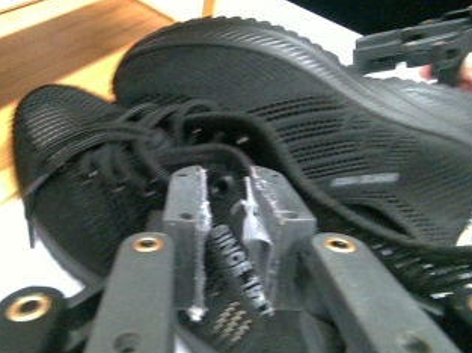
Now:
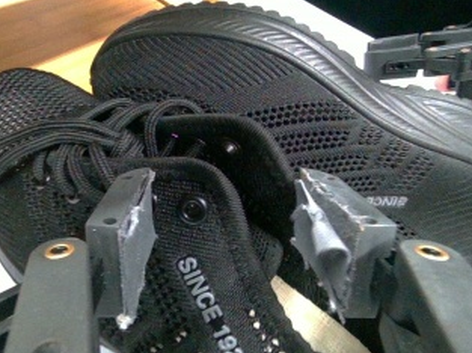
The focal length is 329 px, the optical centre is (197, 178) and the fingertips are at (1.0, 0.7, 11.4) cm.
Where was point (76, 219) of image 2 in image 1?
[123, 204]
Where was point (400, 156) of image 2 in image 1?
[389, 137]
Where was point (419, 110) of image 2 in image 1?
[403, 96]
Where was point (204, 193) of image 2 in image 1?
[230, 171]
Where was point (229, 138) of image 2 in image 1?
[243, 130]
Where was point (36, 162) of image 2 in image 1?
[83, 160]
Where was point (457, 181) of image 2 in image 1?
[440, 156]
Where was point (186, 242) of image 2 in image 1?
[217, 212]
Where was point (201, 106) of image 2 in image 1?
[218, 104]
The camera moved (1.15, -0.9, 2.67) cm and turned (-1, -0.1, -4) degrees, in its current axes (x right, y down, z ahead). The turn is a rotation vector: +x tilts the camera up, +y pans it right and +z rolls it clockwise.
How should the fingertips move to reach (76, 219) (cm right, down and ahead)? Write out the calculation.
Same point in image 1: (123, 204)
Lens distortion: small
With the camera's turn undone = (123, 204) rotated by (1, 0.1, 4) degrees = (122, 193)
Shift in x = 122 - 76 = 46 px
Pixels from centre = 122 - 197 = -75 px
Depth = (focal length · move right - pixels from centre · move ahead) / shift = (329 · 1.15 - (-75) · 2.67) / 46 = (378.35 - (-200.25)) / 46 = 578.6 / 46 = 12.6 cm
Right of the camera = (x - centre x) · depth / focal length = (76 - 197) · 12.6 / 329 = -4.6 cm
Down from the camera = (y - centre y) · depth / focal length = (219 - 178) · 12.6 / 329 = 1.6 cm
Offset = (right, down, depth) - fingertips = (-4.6, 1.6, 12.6) - (1.0, 0.7, 11.4) = (-5.6, 0.9, 1.2) cm
Between the fingers? no
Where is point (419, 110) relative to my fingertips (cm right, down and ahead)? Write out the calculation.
Same point in image 1: (403, 96)
Lens distortion: small
With the camera's turn undone = (403, 96) rotated by (1, 0.1, 4) degrees = (410, 104)
Shift in x = 410 - 419 = -9 px, too small to triangulate
Depth ≈ 18.4 cm
Right of the camera ≈ 12.6 cm
Down from the camera ≈ -3.8 cm
Offset = (right, down, depth) - fingertips = (12.6, -3.8, 18.4) - (1.0, 0.7, 11.4) = (11.6, -4.5, 7.0) cm
Between the fingers? no
